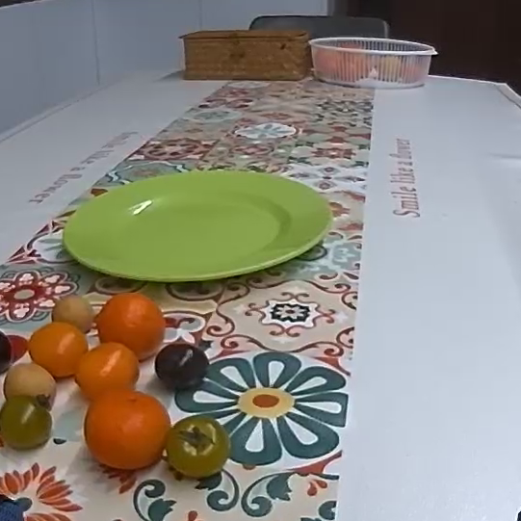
Question: Ranked by vertical place in the image, with rank 1 nearest the top edge, which of the tan round fruit at (71, 311) or the large orange at (125, 424) has the higher-numbered rank?
Answer: The large orange.

Question: Suppose a toy car drives from the large orange at (125, 424) straight to the photo's left side. Does it have to cross the middle of the photo?
Answer: No.

Question: Suppose the tan round fruit at (71, 311) gets flicked horizontally so it leaves the picture as soon as possible. Does it go right or left?
Answer: Left.

